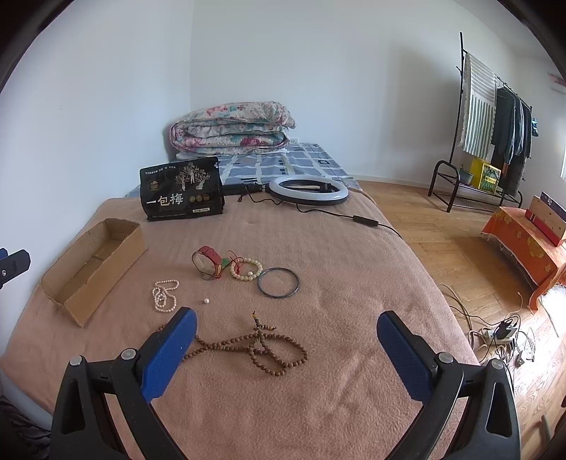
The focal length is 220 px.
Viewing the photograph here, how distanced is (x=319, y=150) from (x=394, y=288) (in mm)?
1247

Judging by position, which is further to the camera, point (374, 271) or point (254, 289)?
point (374, 271)

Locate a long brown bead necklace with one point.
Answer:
(261, 349)

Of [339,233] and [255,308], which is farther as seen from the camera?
[339,233]

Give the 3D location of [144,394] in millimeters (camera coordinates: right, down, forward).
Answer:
(-49, 52, 51)

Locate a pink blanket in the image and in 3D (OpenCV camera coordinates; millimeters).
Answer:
(318,247), at (72, 6, 456)

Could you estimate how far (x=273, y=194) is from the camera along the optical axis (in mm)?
646

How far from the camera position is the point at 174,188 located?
1.714 ft

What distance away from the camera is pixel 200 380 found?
22.3 cm

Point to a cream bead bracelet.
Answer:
[246, 269]

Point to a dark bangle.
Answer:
(278, 283)

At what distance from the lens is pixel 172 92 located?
3.380 feet

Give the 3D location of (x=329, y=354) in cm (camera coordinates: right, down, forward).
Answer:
(6.1, 14.8, 26.4)

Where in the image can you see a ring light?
[306, 191]

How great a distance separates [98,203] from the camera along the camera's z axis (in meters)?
0.597

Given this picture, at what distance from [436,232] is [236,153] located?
136.5 cm

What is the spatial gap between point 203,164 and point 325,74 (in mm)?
1455

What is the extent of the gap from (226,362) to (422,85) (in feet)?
7.512

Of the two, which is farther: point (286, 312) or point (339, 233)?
point (339, 233)

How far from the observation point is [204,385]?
218mm

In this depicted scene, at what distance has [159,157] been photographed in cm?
104.5

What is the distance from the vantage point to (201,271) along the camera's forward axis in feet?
1.244

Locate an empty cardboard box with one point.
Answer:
[94, 266]
